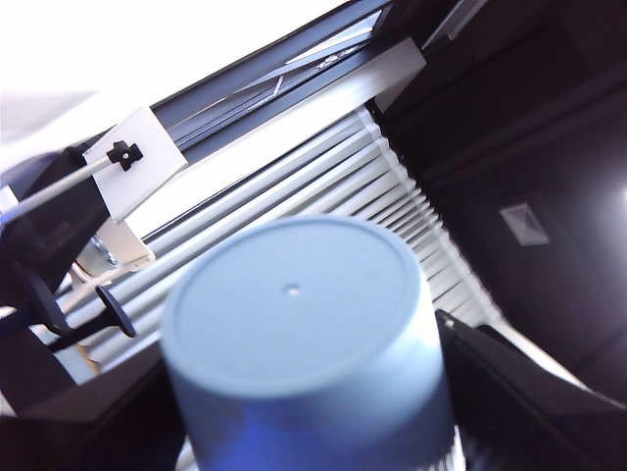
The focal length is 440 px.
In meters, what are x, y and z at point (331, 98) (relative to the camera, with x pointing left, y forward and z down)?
(-0.076, 3.107, -0.960)

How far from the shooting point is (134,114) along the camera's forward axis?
1.17 metres

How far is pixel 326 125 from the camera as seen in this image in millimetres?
3114

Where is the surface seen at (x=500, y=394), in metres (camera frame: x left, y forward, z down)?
(-0.037, 0.093, 0.033)

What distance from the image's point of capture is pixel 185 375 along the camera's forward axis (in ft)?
0.27

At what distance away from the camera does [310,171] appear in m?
3.13

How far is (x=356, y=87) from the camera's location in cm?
315.4

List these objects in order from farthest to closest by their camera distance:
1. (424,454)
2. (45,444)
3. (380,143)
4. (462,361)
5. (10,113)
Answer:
(380,143), (10,113), (462,361), (424,454), (45,444)

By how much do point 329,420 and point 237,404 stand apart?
0.02 meters

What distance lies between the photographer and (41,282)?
1298 mm

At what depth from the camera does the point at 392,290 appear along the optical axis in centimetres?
8.9

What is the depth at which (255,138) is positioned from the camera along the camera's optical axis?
2970 mm

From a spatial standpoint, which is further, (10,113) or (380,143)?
(380,143)

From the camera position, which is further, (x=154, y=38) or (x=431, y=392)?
(x=154, y=38)

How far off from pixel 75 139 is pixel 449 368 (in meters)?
1.46

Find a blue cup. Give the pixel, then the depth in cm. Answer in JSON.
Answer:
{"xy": [294, 294], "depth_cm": 9.1}

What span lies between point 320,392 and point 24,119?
4.081 feet
